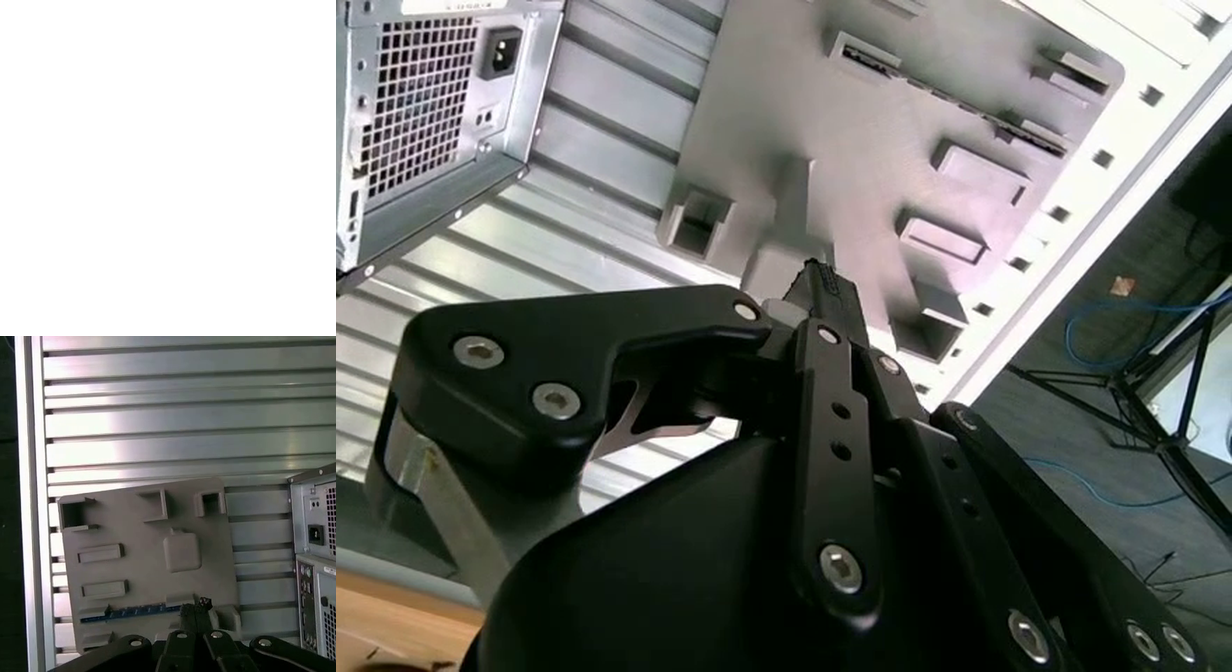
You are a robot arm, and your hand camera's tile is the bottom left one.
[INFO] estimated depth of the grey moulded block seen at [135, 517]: 36.3 centimetres
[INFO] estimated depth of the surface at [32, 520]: 37.3 centimetres
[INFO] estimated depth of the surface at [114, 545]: 35.1 centimetres
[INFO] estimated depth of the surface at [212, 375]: 37.7 centimetres
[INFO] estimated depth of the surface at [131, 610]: 34.3 centimetres
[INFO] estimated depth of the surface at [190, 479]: 37.2 centimetres
